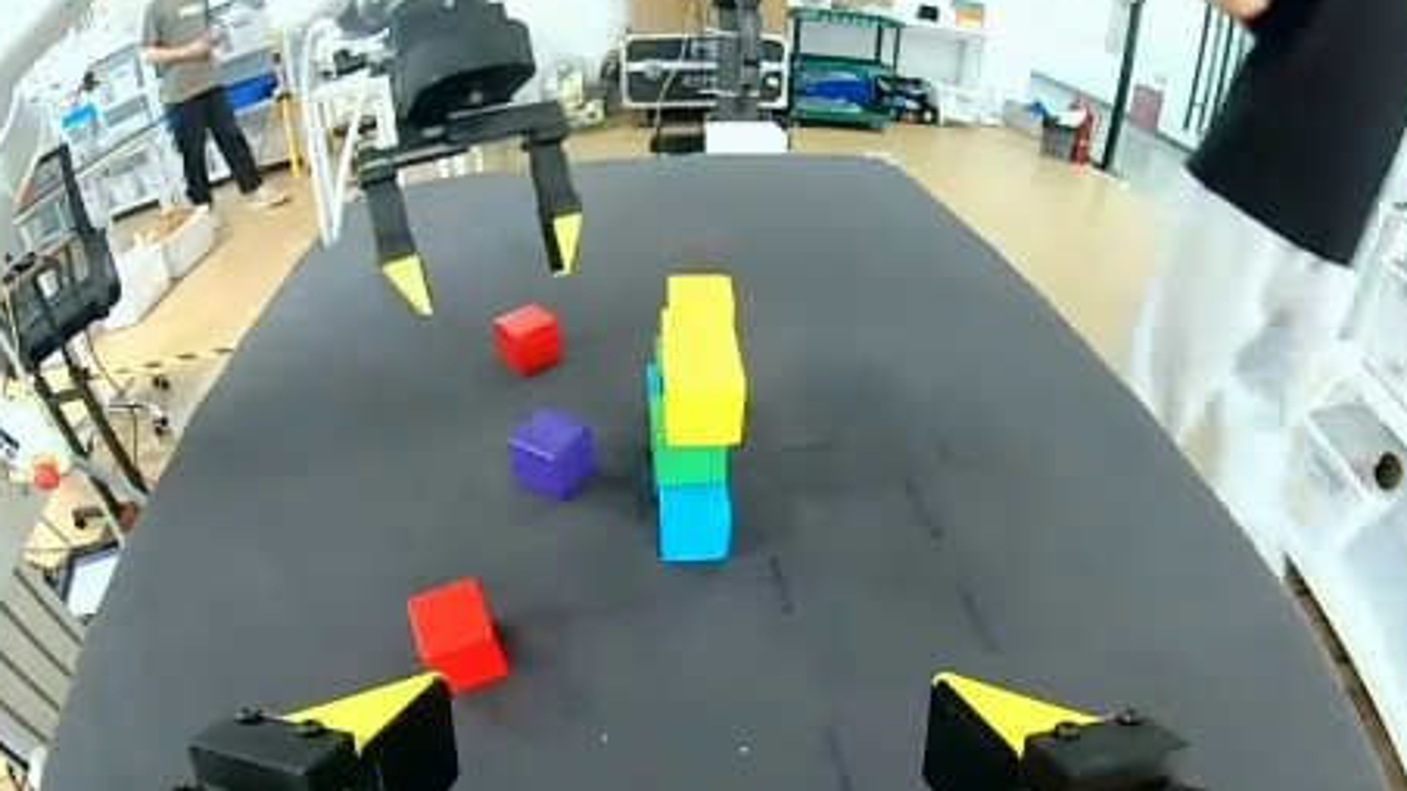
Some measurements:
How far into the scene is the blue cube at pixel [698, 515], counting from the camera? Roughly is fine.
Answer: About 29 centimetres
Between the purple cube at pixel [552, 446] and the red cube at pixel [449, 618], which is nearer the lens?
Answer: The red cube
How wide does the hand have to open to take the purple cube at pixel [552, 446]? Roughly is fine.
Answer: About 4 centimetres
